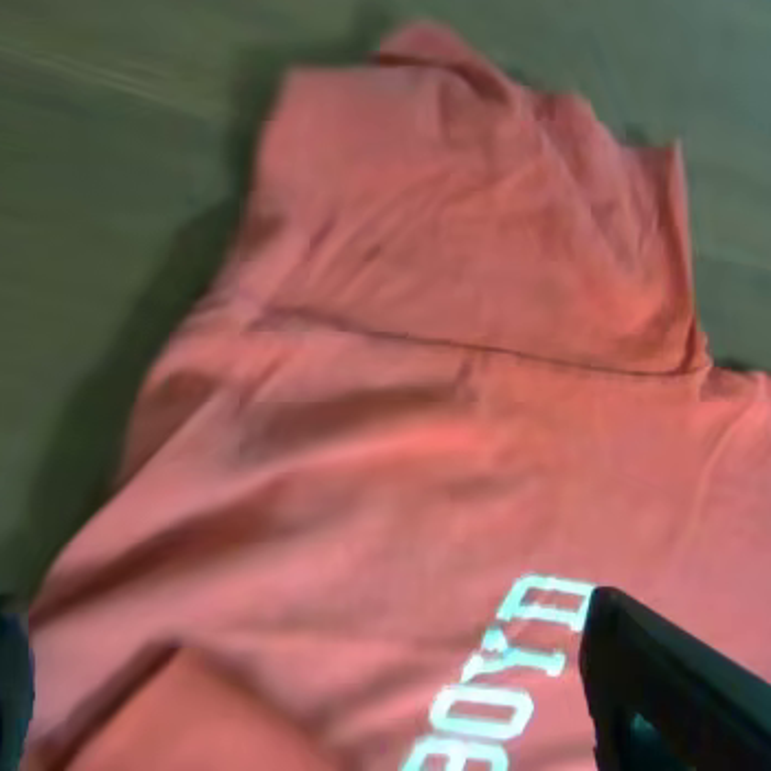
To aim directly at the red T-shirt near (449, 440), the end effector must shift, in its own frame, down.
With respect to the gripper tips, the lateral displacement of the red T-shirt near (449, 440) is 0.054 meters to the right.
